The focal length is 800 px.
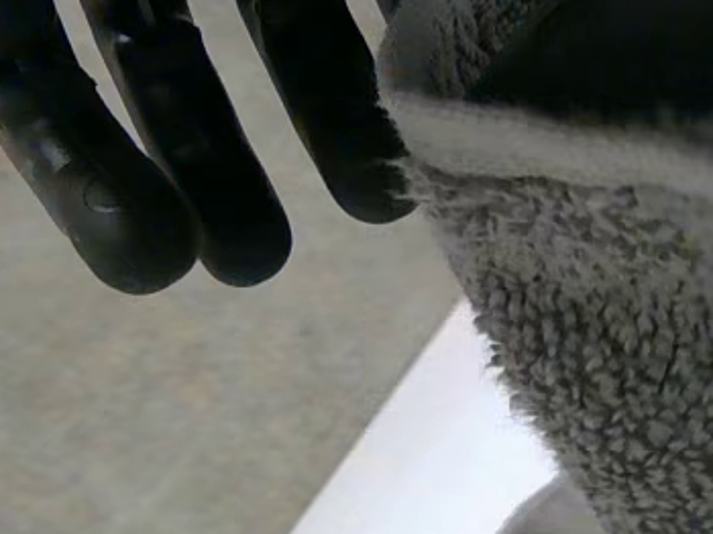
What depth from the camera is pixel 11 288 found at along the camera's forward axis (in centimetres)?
68.0

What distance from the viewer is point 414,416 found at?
65.2 centimetres

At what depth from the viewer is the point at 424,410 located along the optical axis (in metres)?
0.644

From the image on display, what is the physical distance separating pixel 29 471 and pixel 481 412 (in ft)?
1.309

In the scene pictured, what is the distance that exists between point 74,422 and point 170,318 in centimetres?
12.1

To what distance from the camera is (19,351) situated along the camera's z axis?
2.235 ft

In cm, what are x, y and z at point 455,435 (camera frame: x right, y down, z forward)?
(6.9, 11.8, 55.5)

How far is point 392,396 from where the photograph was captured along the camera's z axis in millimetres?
748

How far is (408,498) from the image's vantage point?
548mm

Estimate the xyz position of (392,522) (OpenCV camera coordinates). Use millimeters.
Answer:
(24, 176, 542)

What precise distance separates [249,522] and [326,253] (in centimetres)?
25.5

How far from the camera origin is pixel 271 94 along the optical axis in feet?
2.390

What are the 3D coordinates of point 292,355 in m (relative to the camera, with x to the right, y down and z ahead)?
(-0.058, 0.081, 0.731)

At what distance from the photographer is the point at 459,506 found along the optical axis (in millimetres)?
473

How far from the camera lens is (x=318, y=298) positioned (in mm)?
736
